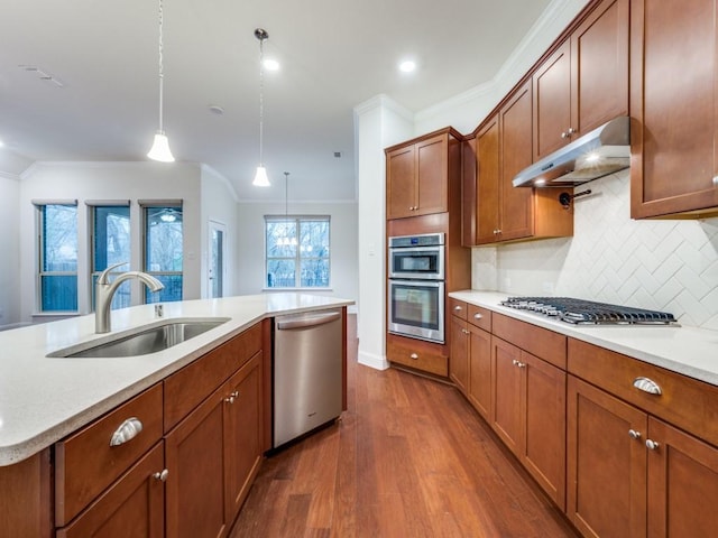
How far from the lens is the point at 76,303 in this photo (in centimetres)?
553

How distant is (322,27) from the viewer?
2.37 metres

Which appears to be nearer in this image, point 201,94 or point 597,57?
point 597,57

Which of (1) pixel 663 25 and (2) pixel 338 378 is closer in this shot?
(1) pixel 663 25

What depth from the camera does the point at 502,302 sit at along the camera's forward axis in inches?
79.5

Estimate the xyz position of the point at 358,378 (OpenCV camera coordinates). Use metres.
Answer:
(-0.01, 1.13, 3.08)

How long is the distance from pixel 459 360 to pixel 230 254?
5.87m

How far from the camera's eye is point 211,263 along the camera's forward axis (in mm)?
5883

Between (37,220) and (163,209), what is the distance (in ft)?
7.18

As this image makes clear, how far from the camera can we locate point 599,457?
42.9 inches

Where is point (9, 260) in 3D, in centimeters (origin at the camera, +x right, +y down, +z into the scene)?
(-606, -15, 519)

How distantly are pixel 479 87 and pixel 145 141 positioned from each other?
188 inches

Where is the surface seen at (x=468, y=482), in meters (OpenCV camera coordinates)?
(0.59, 1.15, 1.61)

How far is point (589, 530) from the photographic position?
113cm

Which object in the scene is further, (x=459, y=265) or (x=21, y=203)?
(x=21, y=203)

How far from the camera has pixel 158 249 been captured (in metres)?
5.56

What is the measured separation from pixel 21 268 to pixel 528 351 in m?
7.93

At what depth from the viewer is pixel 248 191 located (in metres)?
6.90

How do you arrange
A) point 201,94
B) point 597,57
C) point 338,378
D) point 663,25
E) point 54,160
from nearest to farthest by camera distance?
point 663,25
point 597,57
point 338,378
point 201,94
point 54,160

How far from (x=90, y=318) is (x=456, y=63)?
3.42 metres

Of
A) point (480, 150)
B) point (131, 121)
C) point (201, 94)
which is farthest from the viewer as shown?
point (131, 121)

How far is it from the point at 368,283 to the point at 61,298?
603 cm

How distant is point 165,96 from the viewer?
11.0 feet
